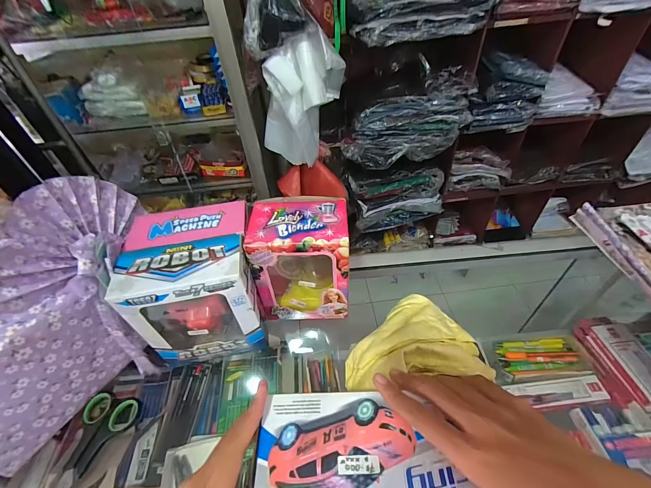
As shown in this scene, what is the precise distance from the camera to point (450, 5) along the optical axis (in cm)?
77.6

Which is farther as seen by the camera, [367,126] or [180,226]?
[367,126]

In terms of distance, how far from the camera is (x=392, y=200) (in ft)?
4.002

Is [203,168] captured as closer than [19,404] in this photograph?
No

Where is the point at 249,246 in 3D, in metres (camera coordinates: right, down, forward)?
(-0.078, 0.002, 0.311)

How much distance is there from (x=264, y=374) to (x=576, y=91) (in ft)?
4.255

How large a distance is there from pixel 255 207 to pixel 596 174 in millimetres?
1579

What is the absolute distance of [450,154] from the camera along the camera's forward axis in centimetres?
110.4

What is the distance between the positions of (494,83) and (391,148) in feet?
1.206

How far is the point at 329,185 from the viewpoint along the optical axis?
107.1 centimetres

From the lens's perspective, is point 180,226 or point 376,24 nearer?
point 180,226

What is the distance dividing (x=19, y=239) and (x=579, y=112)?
1.412 metres

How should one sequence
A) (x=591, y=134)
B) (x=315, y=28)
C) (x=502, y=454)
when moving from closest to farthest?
(x=502, y=454) → (x=315, y=28) → (x=591, y=134)

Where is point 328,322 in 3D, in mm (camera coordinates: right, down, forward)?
(10, 254, 979)

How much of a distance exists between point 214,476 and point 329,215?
0.801 ft

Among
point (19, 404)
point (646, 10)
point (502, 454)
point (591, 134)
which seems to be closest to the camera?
point (502, 454)

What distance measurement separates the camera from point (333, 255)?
318 mm

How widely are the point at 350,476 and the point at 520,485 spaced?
10.7 cm

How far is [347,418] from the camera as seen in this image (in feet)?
0.793

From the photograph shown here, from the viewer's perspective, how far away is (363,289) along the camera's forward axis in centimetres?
170.4

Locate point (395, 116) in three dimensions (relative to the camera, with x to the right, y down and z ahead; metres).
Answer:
(0.223, -0.407, 0.965)

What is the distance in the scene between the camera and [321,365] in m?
0.566

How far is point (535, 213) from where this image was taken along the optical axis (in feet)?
4.648
